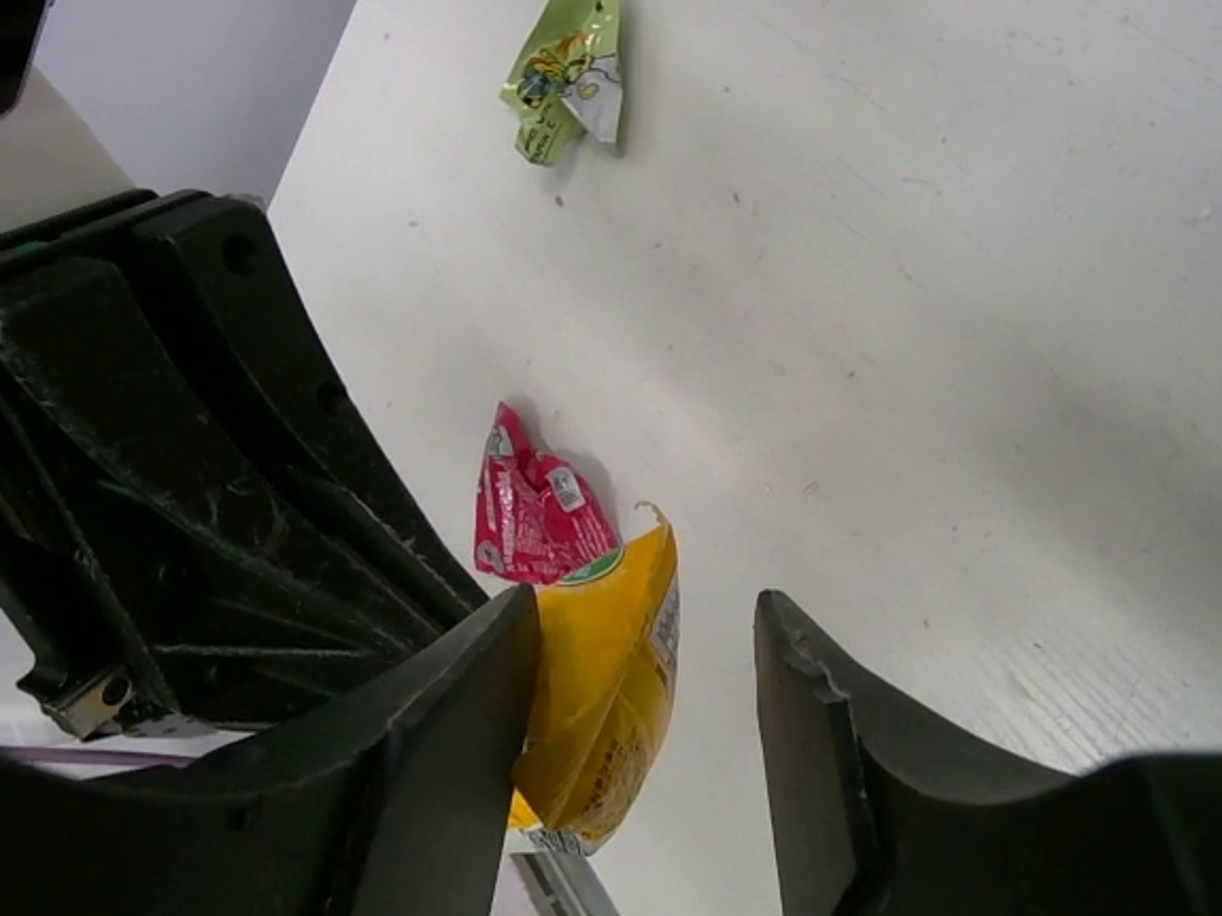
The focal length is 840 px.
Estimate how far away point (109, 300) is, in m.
0.139
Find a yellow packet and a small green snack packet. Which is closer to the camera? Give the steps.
Yellow packet: pixel (611, 615), depth ≈ 14.8 cm
Small green snack packet: pixel (564, 88), depth ≈ 37.0 cm
Comparison: 14.8 < 37.0
Closer: yellow packet
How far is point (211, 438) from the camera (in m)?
0.152
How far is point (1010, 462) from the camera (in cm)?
27.5
